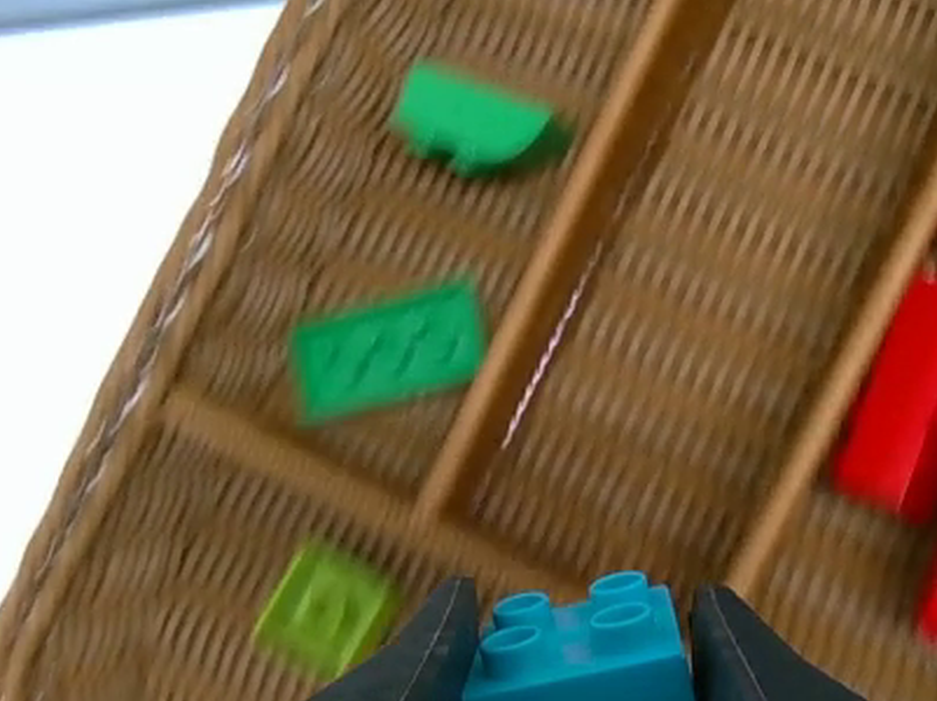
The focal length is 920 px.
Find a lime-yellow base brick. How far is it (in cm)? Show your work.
Location: (330, 611)
Endpoints: (299, 664), (358, 561)
Apparent span = √((358 - 299)² + (664 - 561)²) = 119 px
True span ≈ 3.6 cm
Distance from the camera = focal length · true span / apparent span = 920 · 3.6 / 119 = 27.8 cm
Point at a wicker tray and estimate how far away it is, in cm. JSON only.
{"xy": [776, 73], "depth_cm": 29.5}
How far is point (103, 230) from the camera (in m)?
0.331
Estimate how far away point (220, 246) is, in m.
0.268
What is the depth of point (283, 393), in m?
0.311
